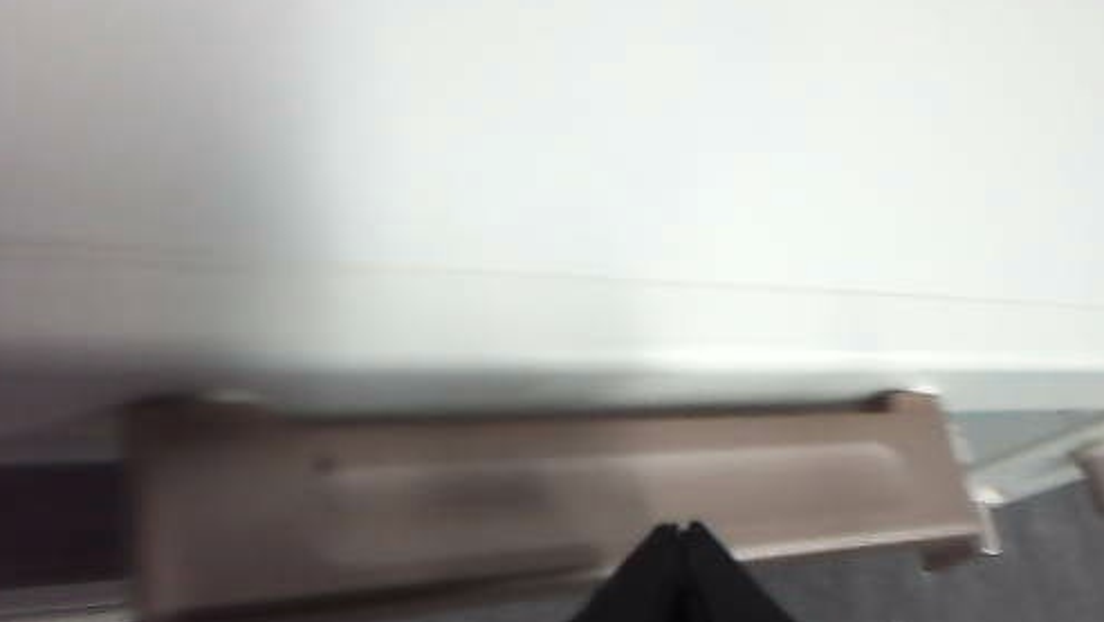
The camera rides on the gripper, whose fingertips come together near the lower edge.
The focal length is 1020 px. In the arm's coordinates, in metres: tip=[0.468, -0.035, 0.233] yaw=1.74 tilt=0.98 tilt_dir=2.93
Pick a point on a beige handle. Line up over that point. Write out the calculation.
Beige handle: at (553, 510)
Where the gripper would land: (650, 616)
Gap right in the picture ≈ -0.012 m
Gap up in the picture ≈ 0.015 m
Picture right, in the arm's axes = (cos(yaw), sin(yaw)) = (cos(1.74), sin(1.74)) = (-0.168, 0.986)
Picture up, in the arm's axes = (-sin(yaw), cos(yaw)) = (-0.986, -0.168)
Move = gap right · picture right + gap up · picture up = -0.012 · (-0.168, 0.986) + 0.015 · (-0.986, -0.168) = (-0.013, -0.014) m
New position = tip + move = (0.468, -0.035) + (-0.013, -0.014) = (0.455, -0.049) m
Distance to move = √((-0.013)² + (-0.014)²) = 0.019 m
Lined up to begin with (within 0.02 m)? 0.019 < 0.02, so yes
